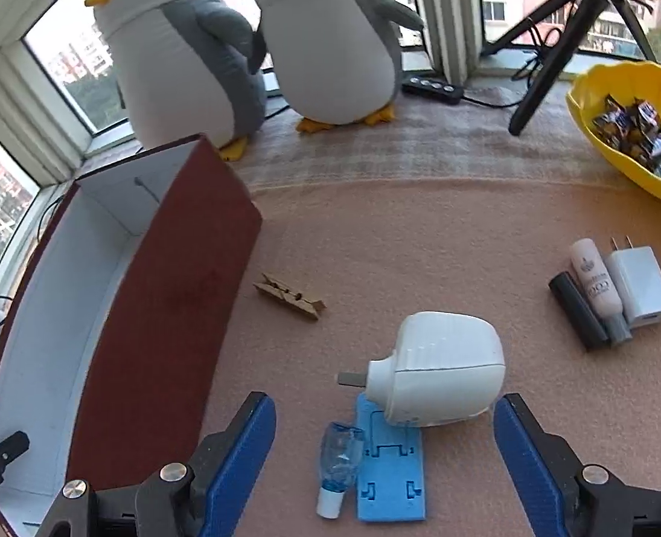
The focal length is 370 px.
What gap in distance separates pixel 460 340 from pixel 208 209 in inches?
7.41

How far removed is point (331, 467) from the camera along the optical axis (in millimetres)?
180

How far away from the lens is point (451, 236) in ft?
0.832

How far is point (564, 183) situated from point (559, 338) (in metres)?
0.132

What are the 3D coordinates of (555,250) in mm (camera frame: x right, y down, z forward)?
(152, -15, 221)

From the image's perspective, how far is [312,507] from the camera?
0.185 meters

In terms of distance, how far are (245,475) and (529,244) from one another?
0.228 m

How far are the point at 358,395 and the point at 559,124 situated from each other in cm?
30.0

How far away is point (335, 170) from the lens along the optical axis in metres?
0.331

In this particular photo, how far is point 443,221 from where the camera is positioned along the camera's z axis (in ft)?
0.861

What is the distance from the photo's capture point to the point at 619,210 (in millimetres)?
218

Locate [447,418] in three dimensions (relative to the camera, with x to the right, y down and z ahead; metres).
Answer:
(0.054, 0.071, 0.159)

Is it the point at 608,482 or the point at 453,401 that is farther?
the point at 453,401

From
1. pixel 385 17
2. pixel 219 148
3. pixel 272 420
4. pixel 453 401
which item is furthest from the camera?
pixel 219 148

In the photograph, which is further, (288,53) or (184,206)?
(288,53)

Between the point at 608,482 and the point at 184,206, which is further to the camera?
the point at 184,206

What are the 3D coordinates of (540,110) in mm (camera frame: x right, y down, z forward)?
(200, -163, 303)

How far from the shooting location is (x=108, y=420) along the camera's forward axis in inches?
6.42

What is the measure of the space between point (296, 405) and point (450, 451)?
3.88 inches

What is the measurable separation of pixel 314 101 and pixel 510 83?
0.210 m

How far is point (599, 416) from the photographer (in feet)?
0.516

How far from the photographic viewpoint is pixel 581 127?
0.712 feet

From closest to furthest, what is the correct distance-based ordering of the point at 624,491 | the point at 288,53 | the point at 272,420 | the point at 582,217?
the point at 624,491
the point at 272,420
the point at 582,217
the point at 288,53
